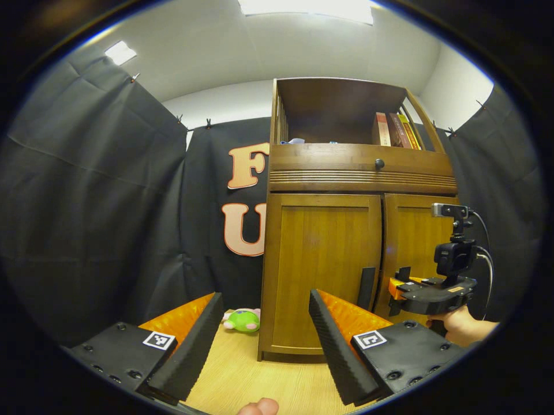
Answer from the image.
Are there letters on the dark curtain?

Yes, there are

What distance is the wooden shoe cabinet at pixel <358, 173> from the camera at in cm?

approx. 43.0 centimeters

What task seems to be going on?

Possibly opening a cabinet door

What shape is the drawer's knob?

The knob is round.

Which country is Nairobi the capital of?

Kenya

